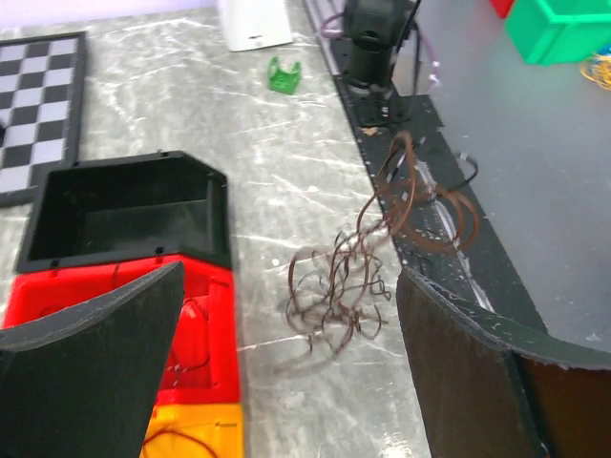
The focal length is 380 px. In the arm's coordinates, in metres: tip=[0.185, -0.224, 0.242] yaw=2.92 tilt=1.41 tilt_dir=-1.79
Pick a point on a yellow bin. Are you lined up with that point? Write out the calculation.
Yellow bin: pixel (198, 429)
Where the gripper would land if lowered vertically: (303, 375)
Gap right in the image ≈ -0.081 m
Gap up in the image ≈ -0.048 m
Image right, in the arm's axes = (cos(yaw), sin(yaw)) = (cos(2.92), sin(2.92)) = (-0.976, 0.220)
Image up, in the arm's axes = (-sin(yaw), cos(yaw)) = (-0.220, -0.976)
Move = gap right × image right + gap up × image up = -0.081 × (-0.976, 0.220) + (-0.048) × (-0.220, -0.976) = (0.090, 0.029) m
Target = tip + move = (0.185, -0.224) + (0.090, 0.029) = (0.275, -0.195) m
Distance to move = √(0.090² + 0.029²) = 0.095 m
Lined up (within 0.02 m)? 0.095 ≥ 0.02, so no
